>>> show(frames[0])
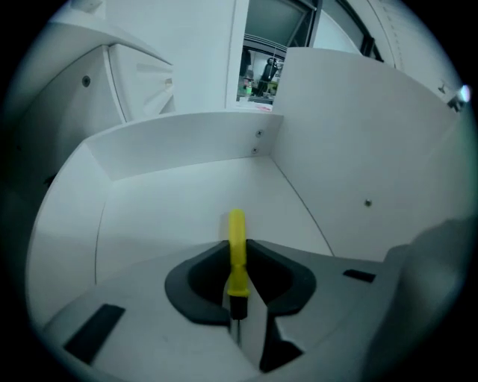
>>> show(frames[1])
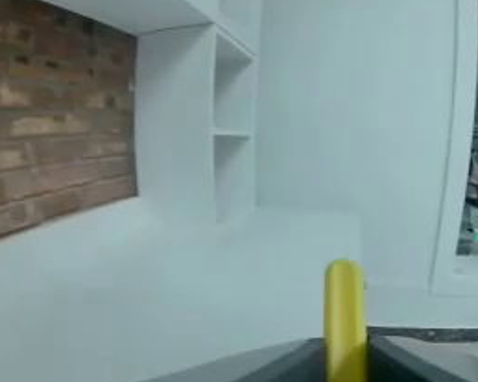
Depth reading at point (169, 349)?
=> 303 mm, roughly.
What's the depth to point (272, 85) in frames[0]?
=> Depth: 1056 mm.
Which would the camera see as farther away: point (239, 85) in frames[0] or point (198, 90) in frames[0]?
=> Probably point (239, 85) in frames[0].
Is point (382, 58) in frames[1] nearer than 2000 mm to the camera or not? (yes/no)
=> Yes.
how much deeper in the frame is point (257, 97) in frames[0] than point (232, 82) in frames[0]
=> Approximately 383 mm.
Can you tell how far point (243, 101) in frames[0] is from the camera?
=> About 974 mm from the camera.
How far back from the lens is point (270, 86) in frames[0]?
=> About 1072 mm.
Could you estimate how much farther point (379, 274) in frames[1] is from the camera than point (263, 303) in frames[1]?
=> That's about 698 mm.
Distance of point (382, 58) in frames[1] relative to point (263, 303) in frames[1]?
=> 1022 mm
